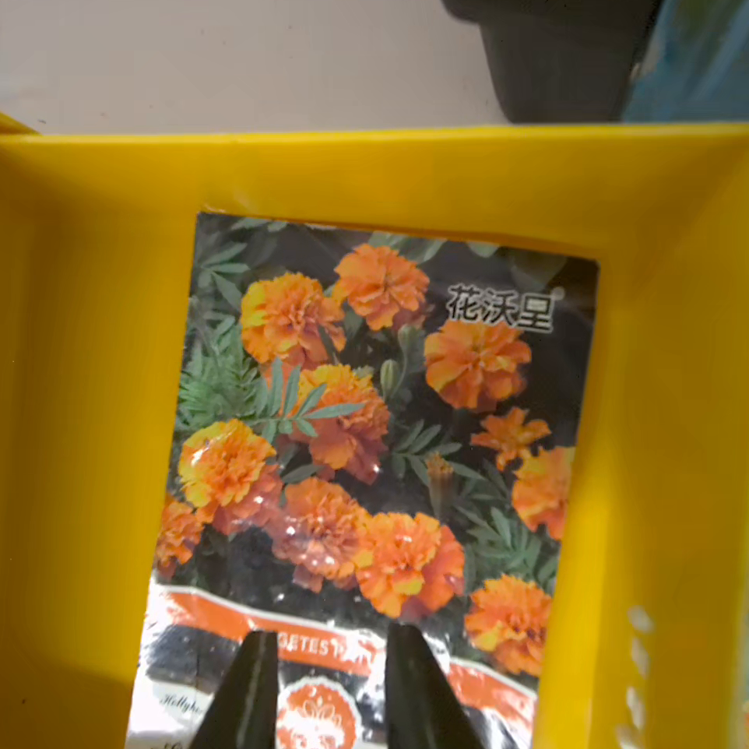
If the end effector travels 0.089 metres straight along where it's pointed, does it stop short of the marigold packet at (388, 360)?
No
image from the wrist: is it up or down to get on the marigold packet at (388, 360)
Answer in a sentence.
Camera frame says up.
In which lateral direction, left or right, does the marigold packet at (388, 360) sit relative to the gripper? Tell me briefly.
Looks like right.
